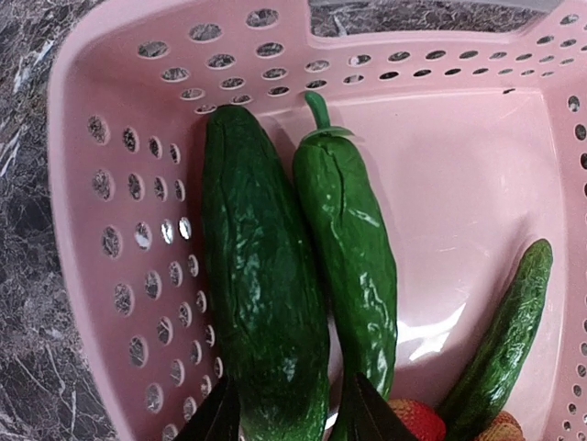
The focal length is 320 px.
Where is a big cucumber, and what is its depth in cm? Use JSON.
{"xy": [261, 294], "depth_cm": 9.5}
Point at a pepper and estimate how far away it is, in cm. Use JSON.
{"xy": [353, 249], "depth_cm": 10.2}
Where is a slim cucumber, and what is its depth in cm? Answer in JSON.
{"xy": [504, 341], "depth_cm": 11.1}
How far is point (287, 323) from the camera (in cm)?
9.4
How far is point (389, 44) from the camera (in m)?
0.084
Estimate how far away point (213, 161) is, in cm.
10.3
